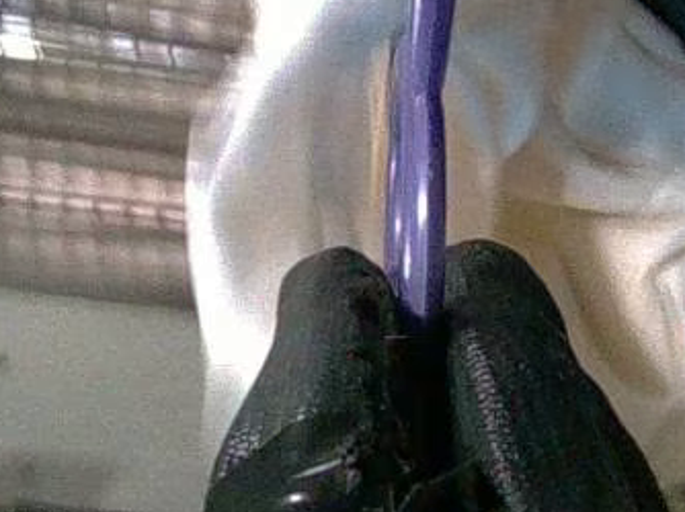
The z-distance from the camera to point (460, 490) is 6.6 cm.
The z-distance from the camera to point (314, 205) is 13.5 cm.
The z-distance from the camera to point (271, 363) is 7.4 cm.
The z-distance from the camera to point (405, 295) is 8.3 cm.
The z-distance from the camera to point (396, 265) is 8.5 cm.
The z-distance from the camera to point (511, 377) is 6.9 cm.
